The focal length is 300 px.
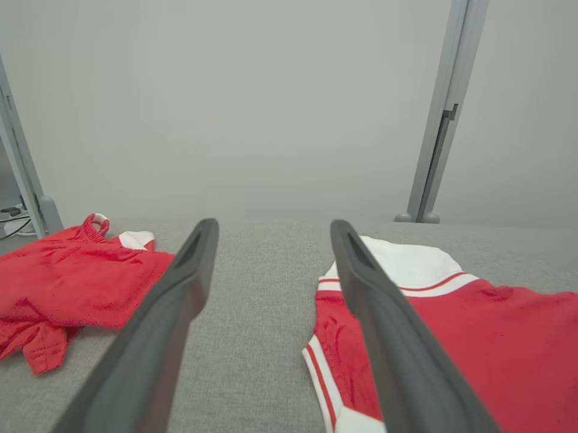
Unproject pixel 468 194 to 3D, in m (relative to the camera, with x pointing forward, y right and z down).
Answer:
(0.707, 0.433, -0.052)

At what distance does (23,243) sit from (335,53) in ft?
3.824

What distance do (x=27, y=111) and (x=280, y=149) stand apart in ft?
2.042

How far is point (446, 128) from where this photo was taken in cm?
64.2

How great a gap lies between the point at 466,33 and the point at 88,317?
2.441 ft

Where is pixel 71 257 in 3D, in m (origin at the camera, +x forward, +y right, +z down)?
(0.296, -0.224, 0.042)

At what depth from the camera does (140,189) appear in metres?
0.753

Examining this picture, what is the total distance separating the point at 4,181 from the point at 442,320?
1.987 meters

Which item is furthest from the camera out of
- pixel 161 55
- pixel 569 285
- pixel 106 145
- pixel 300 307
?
pixel 106 145

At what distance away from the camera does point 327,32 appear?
0.565 meters

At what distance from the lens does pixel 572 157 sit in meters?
0.646

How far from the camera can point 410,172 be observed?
0.686 meters

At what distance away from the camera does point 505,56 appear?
0.566 m

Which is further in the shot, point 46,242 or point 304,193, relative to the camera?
point 304,193

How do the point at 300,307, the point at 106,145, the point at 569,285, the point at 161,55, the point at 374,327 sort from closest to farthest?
the point at 374,327 → the point at 300,307 → the point at 569,285 → the point at 161,55 → the point at 106,145

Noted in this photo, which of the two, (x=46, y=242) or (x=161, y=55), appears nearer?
(x=46, y=242)

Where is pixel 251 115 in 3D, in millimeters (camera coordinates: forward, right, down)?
(648, -82, -224)

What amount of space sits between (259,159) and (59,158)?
1.708ft

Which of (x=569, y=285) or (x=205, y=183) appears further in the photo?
(x=205, y=183)

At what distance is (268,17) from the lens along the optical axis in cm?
56.0

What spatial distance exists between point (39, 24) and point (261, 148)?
54.4 cm

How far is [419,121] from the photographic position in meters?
0.633

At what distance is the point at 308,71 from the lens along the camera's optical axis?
600 mm
